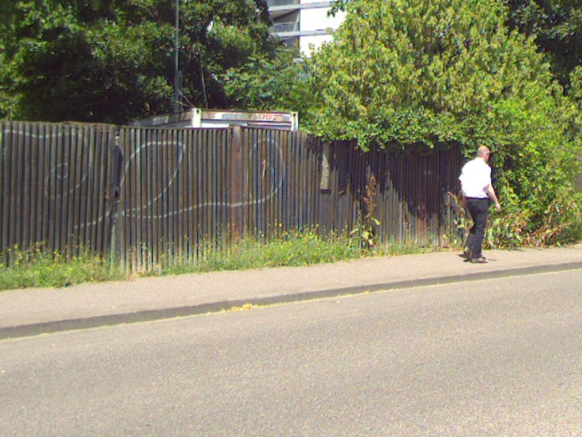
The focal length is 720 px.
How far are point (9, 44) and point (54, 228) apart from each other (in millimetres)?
22134

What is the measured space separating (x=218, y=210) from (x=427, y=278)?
3293 millimetres

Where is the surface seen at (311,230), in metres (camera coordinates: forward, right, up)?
(11.24, 0.32, -0.18)

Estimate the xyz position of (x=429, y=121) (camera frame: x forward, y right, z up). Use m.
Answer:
(13.00, 2.56, 1.71)

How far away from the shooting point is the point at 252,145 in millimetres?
11275

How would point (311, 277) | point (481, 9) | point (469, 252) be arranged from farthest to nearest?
point (481, 9)
point (469, 252)
point (311, 277)

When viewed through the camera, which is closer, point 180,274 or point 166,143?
point 180,274

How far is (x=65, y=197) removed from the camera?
31.6 ft

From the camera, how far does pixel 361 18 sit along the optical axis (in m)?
17.2

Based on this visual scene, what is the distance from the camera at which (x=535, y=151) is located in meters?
14.5

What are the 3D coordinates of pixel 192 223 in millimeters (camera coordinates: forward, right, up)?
(10760, -1453, -59)

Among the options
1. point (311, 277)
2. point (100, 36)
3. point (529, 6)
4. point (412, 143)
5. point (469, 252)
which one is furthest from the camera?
point (100, 36)

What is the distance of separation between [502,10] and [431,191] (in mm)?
9363

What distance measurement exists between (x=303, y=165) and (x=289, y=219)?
0.88 metres

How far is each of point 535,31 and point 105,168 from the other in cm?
1530

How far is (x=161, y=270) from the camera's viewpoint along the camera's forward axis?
9.91 metres

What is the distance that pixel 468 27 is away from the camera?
55.4ft

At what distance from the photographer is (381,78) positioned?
17.6 meters

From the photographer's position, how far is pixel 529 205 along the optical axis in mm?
14605

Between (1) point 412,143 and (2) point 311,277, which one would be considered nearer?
(2) point 311,277

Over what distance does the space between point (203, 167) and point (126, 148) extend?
1223 millimetres

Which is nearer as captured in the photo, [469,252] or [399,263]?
[399,263]

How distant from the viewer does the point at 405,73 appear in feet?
52.6
